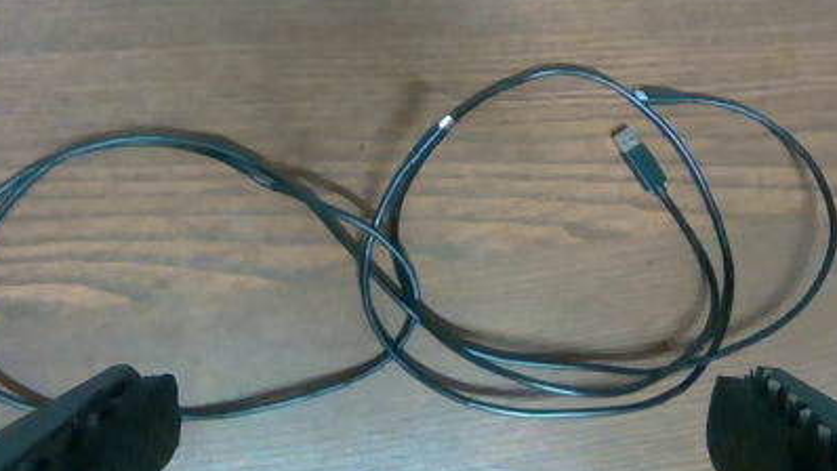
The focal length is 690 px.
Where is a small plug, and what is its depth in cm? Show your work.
Position in the image: (640, 158)
Endpoints: (618, 128), (662, 190)
Size in pixels = sqrt((662 - 618)^2 + (190 - 128)^2) = 76 px
Physical size ≈ 4.6 cm
Distance from the camera = focal length * physical size / size in pixels = 690 * 4.6 / 76 = 41.8 cm
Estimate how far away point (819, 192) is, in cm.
43.6
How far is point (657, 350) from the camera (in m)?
0.392
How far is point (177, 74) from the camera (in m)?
0.385
